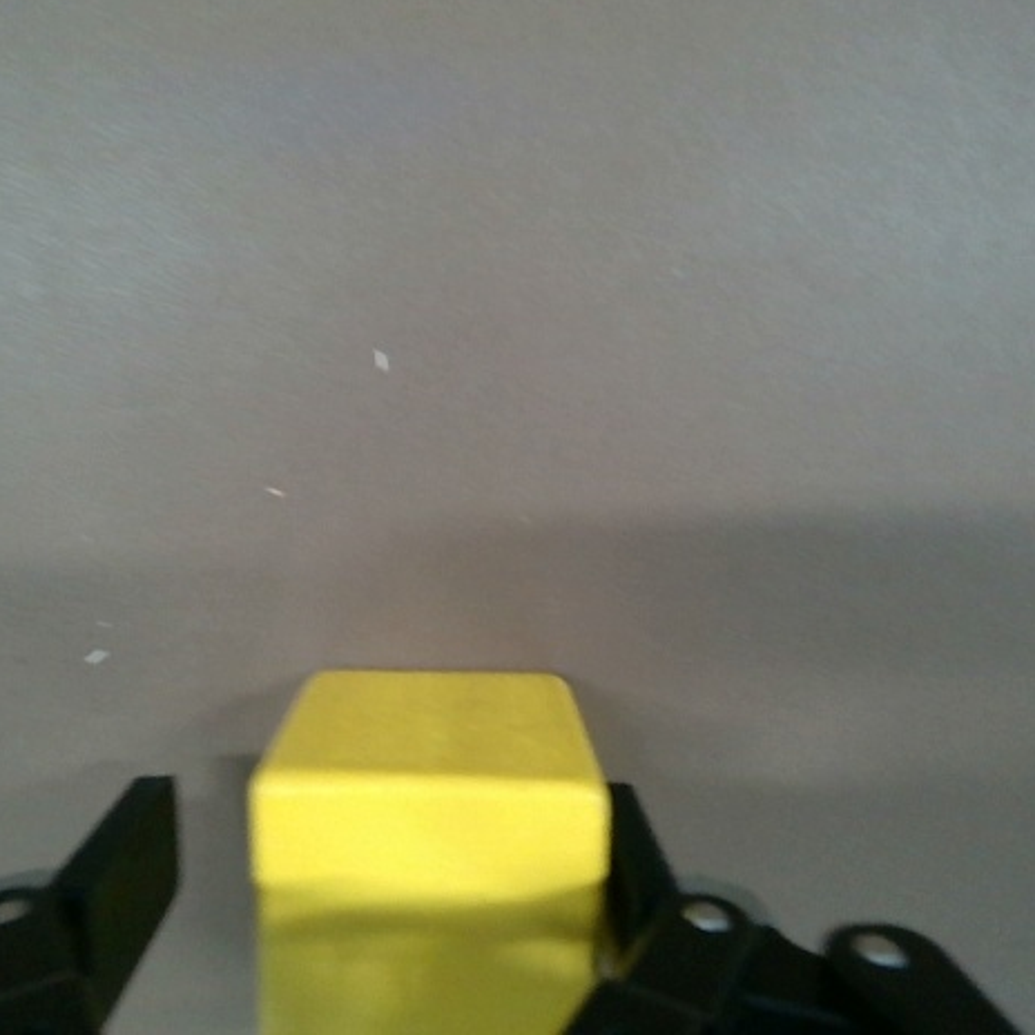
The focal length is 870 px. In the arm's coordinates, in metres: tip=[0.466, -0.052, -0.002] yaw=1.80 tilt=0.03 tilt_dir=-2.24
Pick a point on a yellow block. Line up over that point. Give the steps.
Yellow block: at (429, 810)
Where the gripper would land: (390, 817)
Offset right in the picture ~ 0.009 m
Offset up in the picture ~ 0.022 m
Picture right, in the arm's axes = (cos(yaw), sin(yaw)) = (cos(1.80), sin(1.80)) = (-0.227, 0.974)
Picture up, in the arm's axes = (-sin(yaw), cos(yaw)) = (-0.974, -0.227)
Move = offset right * picture right + offset up * picture up = 0.009 * (-0.227, 0.974) + 0.022 * (-0.974, -0.227) = (-0.023, 0.004) m
Goal = tip + move = (0.466, -0.052) + (-0.023, 0.004) = (0.443, -0.048) m
Length of the move = sqrt((-0.023)**2 + 0.004**2) = 0.023 m
Already lined up (within 0.02 m)? 0.023 >= 0.02, so no
